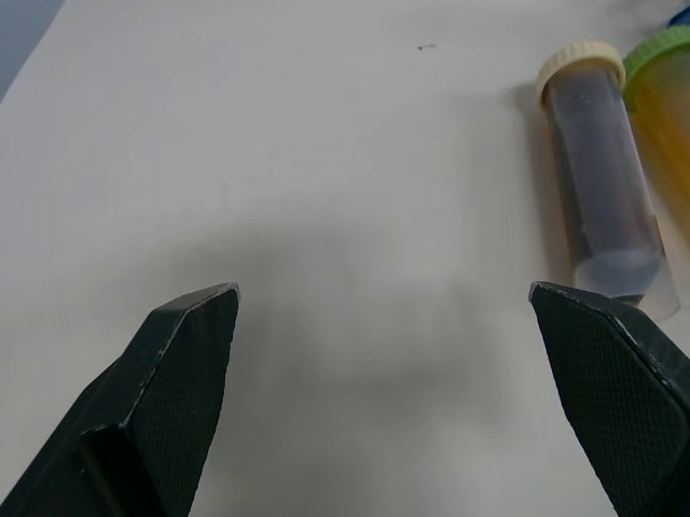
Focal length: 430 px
range to the maroon tube at (604, 183) (centimeters) = 15.0
greater camera distance (the point at (422, 435), the point at (405, 333)) = point at (405, 333)
the point at (620, 325) to the maroon tube at (604, 183) straight line (centimeters) = 9.8
the point at (663, 456) distance from viewpoint (centimeters) = 6.1
range to the point at (77, 427) (centimeters) = 5.7
camera-to-point at (579, 203) distance (centimeters) = 15.2
